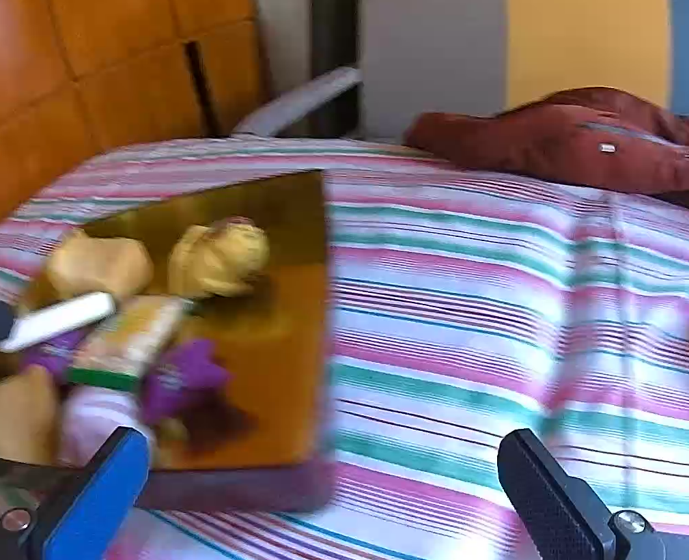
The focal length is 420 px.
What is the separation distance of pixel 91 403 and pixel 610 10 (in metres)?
1.054

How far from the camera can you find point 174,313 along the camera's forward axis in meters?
0.288

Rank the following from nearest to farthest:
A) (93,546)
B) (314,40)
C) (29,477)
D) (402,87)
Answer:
(93,546) → (29,477) → (402,87) → (314,40)

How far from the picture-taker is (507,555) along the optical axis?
0.514ft

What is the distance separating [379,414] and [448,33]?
917 millimetres

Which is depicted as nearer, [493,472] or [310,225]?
[493,472]

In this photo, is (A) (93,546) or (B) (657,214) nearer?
(A) (93,546)

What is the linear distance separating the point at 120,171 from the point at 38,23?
501 mm

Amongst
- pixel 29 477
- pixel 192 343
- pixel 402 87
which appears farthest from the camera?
pixel 402 87

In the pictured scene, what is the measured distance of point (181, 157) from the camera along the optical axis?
0.604m

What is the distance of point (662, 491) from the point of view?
0.154 metres

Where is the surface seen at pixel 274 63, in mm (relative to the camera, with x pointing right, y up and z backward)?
(-243, 795, -1375)

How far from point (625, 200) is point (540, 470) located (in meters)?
0.395

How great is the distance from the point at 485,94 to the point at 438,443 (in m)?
0.878

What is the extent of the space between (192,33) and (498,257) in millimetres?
1176

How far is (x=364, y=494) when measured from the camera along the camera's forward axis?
186 millimetres

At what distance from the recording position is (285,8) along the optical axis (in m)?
1.231

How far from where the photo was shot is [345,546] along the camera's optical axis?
6.54 inches

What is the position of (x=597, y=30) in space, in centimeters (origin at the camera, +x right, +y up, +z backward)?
(54.5, 54.1, -65.9)

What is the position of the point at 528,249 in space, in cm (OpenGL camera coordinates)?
(14.9, 2.6, -31.8)

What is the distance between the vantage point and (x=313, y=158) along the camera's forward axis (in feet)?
1.651

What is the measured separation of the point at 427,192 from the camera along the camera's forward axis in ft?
1.321
